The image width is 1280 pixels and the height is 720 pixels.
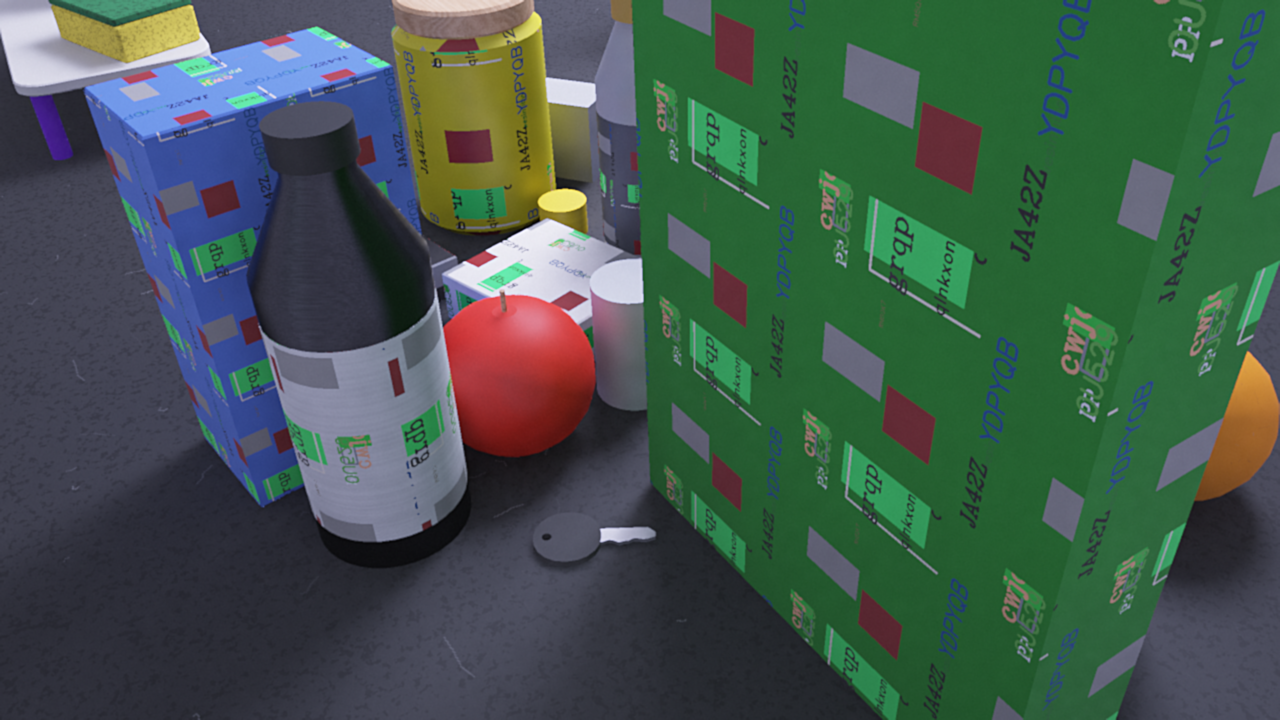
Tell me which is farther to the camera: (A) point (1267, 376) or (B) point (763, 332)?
(A) point (1267, 376)

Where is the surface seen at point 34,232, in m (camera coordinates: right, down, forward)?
(-0.375, -0.079, 0.671)

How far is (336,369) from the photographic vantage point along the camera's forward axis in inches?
14.65

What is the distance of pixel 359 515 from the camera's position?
0.41 meters

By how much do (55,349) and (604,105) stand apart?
0.31m

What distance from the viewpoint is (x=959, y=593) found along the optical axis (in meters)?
0.30

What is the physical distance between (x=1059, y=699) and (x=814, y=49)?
0.19m

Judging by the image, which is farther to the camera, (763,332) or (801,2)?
(763,332)

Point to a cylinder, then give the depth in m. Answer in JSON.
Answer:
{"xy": [565, 209], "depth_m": 0.628}

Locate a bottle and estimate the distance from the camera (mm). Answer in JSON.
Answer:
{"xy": [356, 347], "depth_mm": 369}

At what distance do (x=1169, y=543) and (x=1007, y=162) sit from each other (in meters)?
0.13

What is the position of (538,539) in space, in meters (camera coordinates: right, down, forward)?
(-0.041, 0.072, 0.435)

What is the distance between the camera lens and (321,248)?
1.166 feet

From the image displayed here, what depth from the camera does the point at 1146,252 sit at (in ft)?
0.70

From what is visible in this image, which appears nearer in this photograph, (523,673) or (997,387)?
(997,387)

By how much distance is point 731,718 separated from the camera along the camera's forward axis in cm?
36.7

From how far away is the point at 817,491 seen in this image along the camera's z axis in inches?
13.76

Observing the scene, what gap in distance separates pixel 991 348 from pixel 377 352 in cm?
20.8

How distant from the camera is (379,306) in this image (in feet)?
1.20
